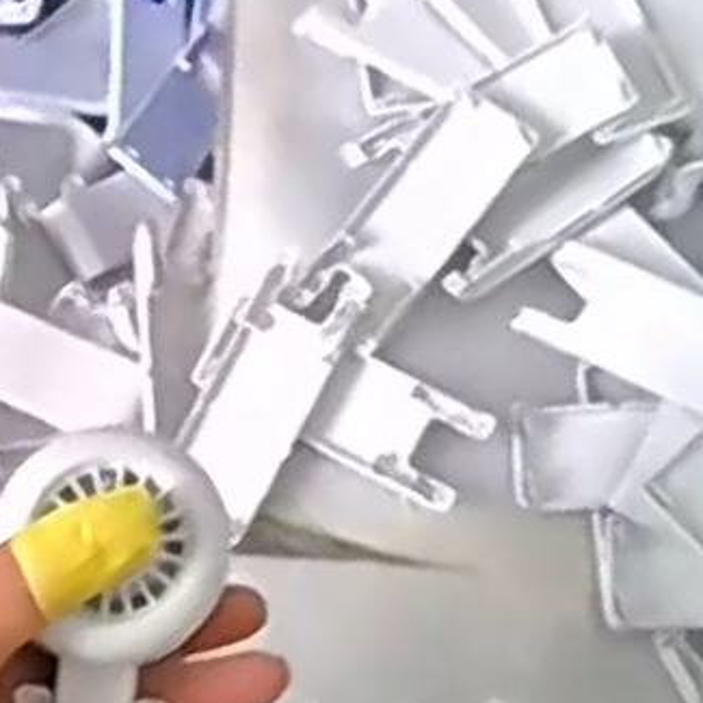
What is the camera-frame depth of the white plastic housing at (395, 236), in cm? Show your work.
Edge pixels: (493, 104), (313, 319)
Actual span across the view: about 10.4 cm
Span in pixels = sqrt((493 - 313)^2 + (319 - 104)^2) = 280 px
Focal length: about 1590 px
Distance from the camera = focal length * actual span / span in pixels = 1590 * 10.4 / 280 = 59.1 cm
